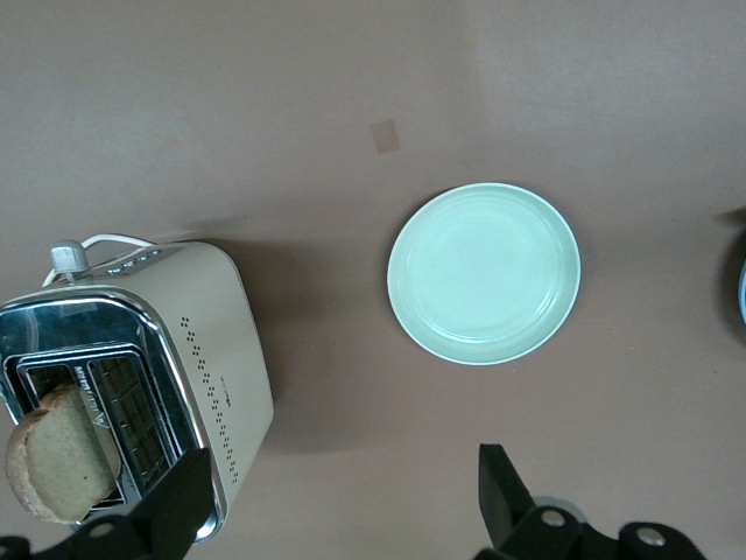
(1) Turning the image 90 degrees counterclockwise, in which half would the mint-green plate at <485, 259> land, bottom or top?
[a] top
[b] bottom
Solution: a
(2) In a left-to-right scan of the image, is the bread slice at <61, 471> met after or before the midpoint?
[a] after
[b] before
Solution: b
